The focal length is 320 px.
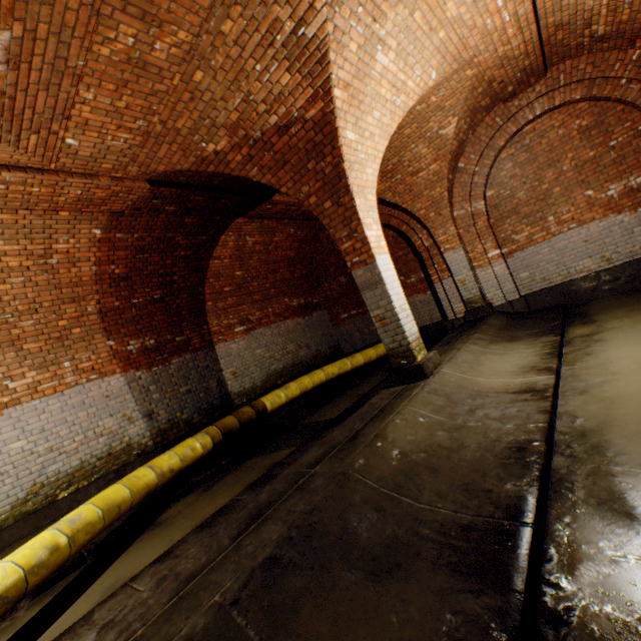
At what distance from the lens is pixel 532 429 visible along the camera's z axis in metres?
2.85

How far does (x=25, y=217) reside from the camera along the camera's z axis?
4672 mm

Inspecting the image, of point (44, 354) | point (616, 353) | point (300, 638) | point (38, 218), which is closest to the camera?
point (300, 638)

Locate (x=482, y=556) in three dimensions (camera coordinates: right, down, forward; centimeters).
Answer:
(91, 132, 179)

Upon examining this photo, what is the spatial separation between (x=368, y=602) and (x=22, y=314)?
21.3 feet

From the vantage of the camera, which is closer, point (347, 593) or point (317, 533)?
point (347, 593)

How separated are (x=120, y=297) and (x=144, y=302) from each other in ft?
1.57

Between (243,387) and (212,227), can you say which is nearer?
(212,227)

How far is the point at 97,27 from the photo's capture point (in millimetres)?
2820

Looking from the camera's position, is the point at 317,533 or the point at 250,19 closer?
the point at 317,533

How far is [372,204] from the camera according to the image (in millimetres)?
4883

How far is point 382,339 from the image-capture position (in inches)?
191

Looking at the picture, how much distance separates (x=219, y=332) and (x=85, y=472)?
381cm

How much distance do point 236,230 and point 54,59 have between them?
196 inches

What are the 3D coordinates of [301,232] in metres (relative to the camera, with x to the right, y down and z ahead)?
(-0.57, -2.69, 9.82)

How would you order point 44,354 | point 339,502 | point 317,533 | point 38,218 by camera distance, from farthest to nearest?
point 44,354 > point 38,218 > point 339,502 > point 317,533

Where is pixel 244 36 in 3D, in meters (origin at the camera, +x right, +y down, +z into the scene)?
(-0.78, -2.93, 3.31)

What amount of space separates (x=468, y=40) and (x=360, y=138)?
2200 mm

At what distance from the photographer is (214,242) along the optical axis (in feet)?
25.0

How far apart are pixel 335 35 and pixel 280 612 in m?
4.89

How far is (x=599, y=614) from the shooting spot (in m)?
1.44

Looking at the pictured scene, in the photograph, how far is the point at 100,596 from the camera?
3223 mm

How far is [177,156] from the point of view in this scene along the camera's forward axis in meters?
4.59
